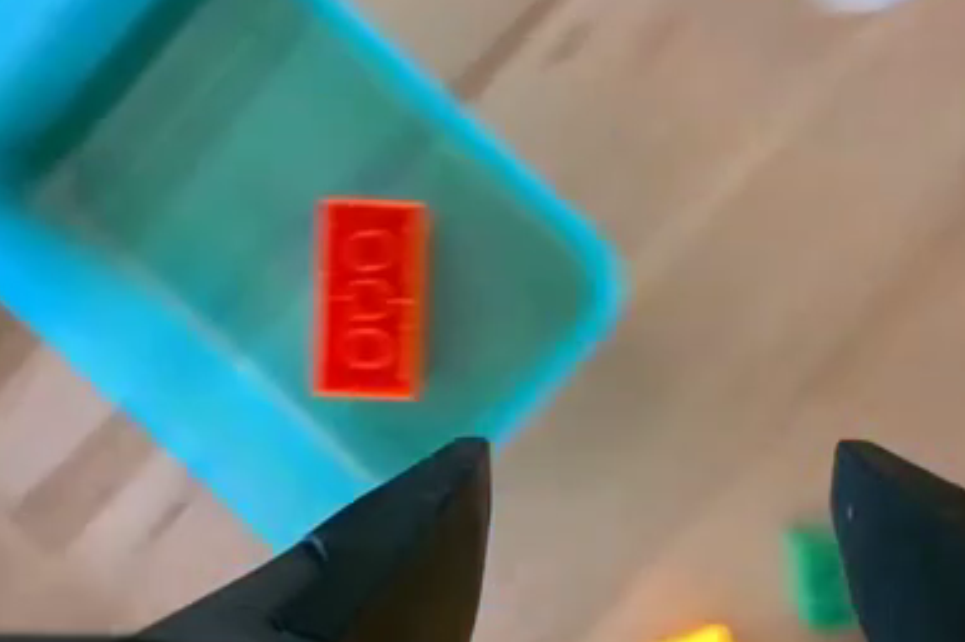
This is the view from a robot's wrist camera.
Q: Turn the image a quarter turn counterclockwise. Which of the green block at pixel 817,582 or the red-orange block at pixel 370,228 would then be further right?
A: The green block.
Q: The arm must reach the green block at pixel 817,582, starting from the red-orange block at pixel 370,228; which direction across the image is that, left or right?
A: Right.
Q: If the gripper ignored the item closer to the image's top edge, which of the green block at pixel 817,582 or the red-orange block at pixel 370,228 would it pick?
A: The green block.
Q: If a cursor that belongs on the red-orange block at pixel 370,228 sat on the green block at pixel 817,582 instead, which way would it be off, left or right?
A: Right.
